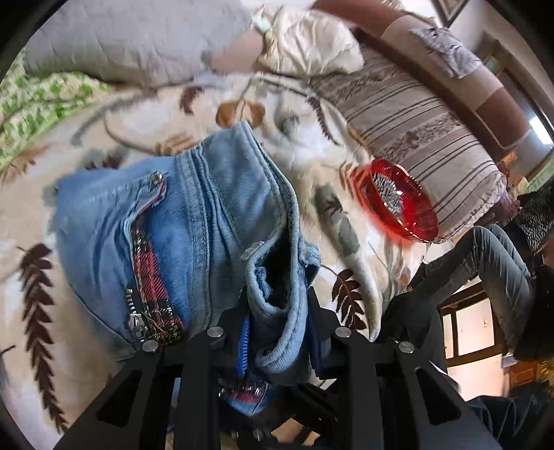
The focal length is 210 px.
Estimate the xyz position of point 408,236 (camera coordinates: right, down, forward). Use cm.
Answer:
(24.6, -0.3, 33.8)

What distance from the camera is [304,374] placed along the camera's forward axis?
0.084m

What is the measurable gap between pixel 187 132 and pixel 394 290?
418mm

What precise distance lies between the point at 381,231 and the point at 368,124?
1.142 feet

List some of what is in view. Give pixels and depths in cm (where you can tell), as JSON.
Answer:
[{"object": "leaf-print blanket", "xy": [52, 277]}, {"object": "jeans", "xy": [180, 225], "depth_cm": 13.8}, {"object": "pillows", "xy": [132, 38]}]

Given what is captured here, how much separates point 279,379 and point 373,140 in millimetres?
580

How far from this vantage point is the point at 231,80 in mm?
430

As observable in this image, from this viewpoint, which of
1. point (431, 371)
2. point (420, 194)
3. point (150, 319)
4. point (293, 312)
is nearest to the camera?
point (431, 371)

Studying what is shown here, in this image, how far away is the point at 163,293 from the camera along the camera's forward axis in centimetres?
12.6

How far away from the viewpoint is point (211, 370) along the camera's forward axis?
59 mm

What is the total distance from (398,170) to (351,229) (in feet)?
0.890

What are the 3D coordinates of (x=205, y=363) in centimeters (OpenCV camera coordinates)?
(-2.4, 4.2, 6.0)

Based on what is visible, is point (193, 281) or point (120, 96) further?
point (120, 96)

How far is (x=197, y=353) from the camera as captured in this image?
65mm

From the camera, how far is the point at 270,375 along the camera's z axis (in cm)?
7.9

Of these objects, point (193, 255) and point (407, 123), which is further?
point (407, 123)

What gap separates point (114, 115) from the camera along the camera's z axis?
24.0 cm

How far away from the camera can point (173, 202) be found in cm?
14.1
